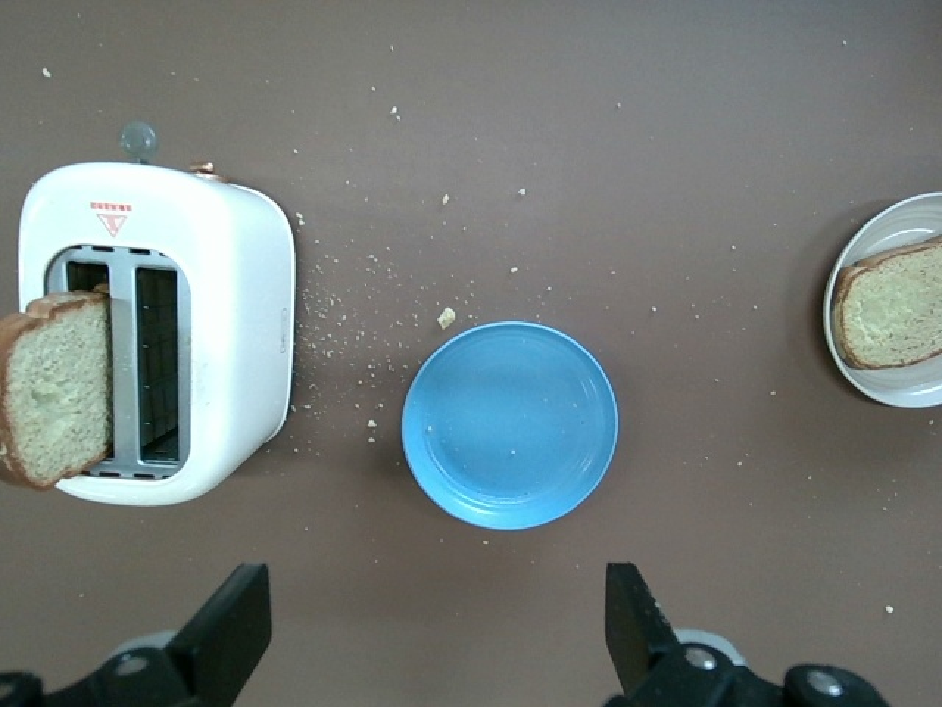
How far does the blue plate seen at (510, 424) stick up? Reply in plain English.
The blue plate seen at (510, 424) stands 1.9cm high.
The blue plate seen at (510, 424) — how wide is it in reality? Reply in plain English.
Side to side, the width of the blue plate seen at (510, 424) is about 19.7cm.
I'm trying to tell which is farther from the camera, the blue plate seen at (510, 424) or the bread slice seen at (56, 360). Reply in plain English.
Of the blue plate seen at (510, 424) and the bread slice seen at (56, 360), the more remote from the camera is the blue plate.
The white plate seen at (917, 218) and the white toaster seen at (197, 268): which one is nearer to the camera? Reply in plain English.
In the depth comparison of the white plate seen at (917, 218) and the white toaster seen at (197, 268), the closer one is the white toaster.
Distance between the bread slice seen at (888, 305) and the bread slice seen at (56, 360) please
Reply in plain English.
As the crow flies, the bread slice seen at (888, 305) to the bread slice seen at (56, 360) is 65.3cm.
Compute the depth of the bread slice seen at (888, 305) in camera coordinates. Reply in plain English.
The bread slice seen at (888, 305) sits 52.2cm from the camera.
